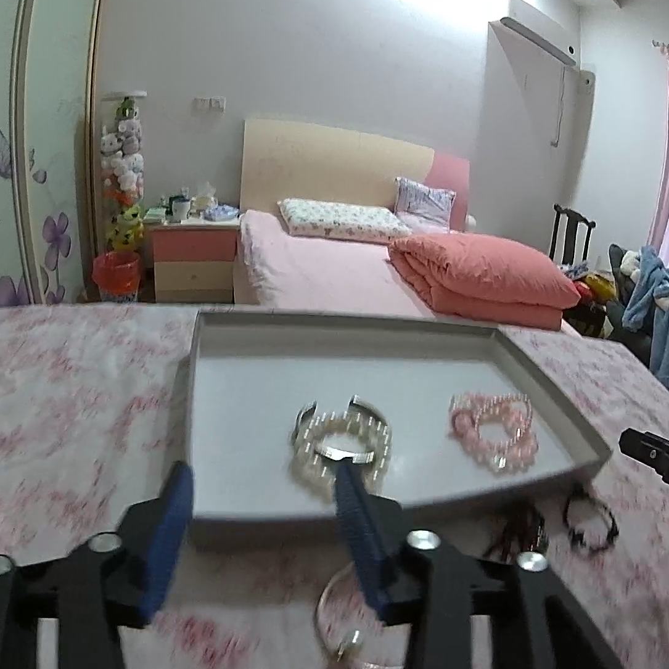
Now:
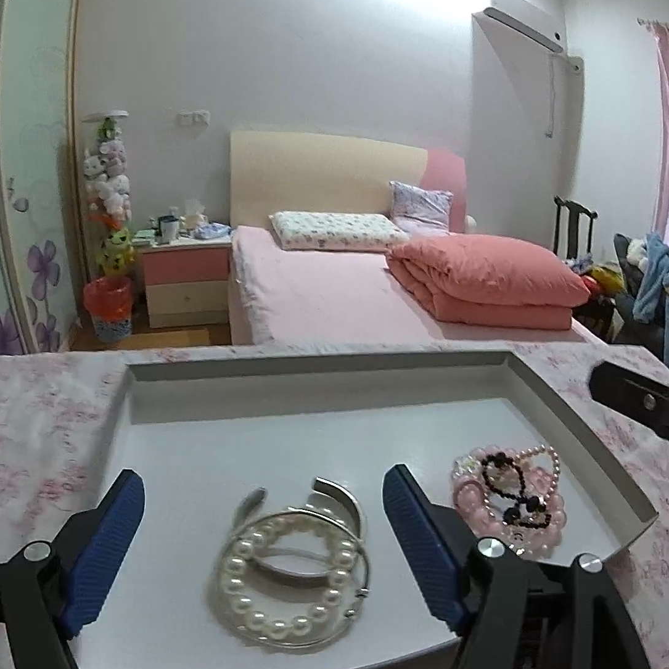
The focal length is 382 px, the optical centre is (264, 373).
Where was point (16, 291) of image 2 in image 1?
[30, 260]
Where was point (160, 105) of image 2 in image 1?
[178, 89]
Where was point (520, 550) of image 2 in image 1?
[503, 461]
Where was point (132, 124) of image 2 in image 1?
[148, 107]
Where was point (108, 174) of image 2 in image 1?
[124, 151]
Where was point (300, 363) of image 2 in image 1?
[335, 319]
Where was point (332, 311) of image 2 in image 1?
[336, 295]
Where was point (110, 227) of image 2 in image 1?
[122, 203]
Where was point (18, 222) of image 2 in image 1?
[37, 193]
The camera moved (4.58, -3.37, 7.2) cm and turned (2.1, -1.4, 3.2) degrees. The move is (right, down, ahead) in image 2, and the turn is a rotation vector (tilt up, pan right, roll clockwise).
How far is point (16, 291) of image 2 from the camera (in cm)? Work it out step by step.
Match in image 1: (30, 260)
Lens distortion: too large to triangulate
Estimated depth ≈ 124.9 cm
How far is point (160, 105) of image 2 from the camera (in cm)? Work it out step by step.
Match in image 1: (178, 89)
Lens distortion: too large to triangulate
Estimated depth ≈ 164.4 cm
